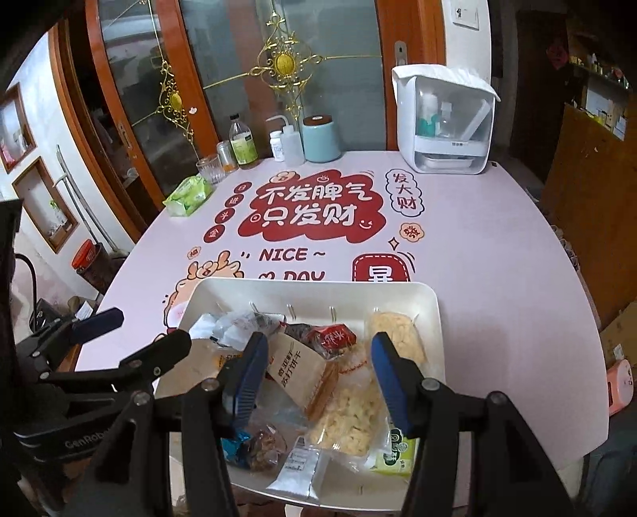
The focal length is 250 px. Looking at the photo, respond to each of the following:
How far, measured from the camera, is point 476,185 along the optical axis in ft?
1.731

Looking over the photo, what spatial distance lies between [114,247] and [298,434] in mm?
1757

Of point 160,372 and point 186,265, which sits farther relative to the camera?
point 186,265

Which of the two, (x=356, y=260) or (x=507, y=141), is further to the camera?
(x=507, y=141)

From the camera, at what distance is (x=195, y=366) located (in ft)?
0.944

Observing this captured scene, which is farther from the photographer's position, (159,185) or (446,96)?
(159,185)

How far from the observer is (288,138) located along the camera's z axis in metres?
0.628

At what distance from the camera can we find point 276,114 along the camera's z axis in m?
0.674

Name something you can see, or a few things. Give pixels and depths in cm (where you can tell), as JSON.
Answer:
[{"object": "brown cracker packet", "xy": [297, 372], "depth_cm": 24.5}, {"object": "red packet", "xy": [333, 338], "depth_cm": 26.6}, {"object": "pale rice-cake packet", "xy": [396, 338]}]

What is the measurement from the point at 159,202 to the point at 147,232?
22.15 inches

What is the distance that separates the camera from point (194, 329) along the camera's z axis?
268 millimetres

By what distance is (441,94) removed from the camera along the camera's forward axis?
41.8cm

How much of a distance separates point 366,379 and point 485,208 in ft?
1.602

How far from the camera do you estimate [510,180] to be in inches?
20.88

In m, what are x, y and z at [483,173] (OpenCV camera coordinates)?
(0.491, -0.301, 0.563)

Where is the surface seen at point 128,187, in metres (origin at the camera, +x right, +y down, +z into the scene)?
(-1.126, -0.510, 1.041)

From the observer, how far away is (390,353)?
0.097m

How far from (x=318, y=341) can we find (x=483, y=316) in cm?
25.7
